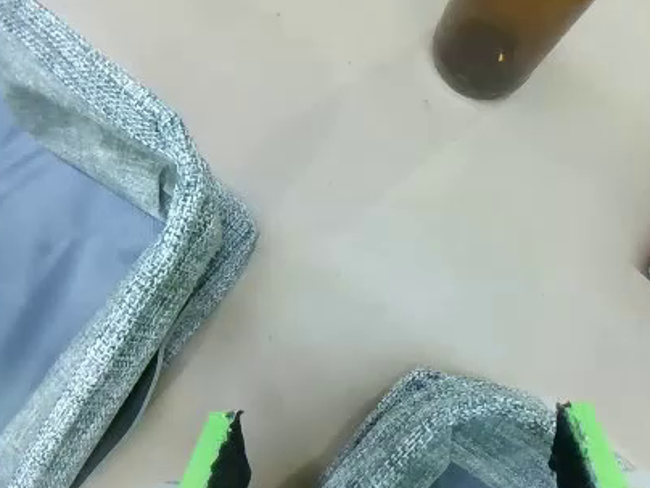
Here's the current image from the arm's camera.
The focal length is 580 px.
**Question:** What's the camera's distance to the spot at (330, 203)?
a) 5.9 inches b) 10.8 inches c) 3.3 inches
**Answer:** b)

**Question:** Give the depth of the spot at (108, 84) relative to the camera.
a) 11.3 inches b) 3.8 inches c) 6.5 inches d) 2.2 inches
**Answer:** c)

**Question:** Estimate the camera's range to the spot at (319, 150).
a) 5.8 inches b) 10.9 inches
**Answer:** b)

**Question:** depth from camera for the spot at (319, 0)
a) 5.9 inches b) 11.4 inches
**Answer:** b)

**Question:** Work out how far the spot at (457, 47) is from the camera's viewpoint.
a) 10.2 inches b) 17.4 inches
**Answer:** a)

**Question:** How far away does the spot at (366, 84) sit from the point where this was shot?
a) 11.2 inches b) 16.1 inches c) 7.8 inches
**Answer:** a)

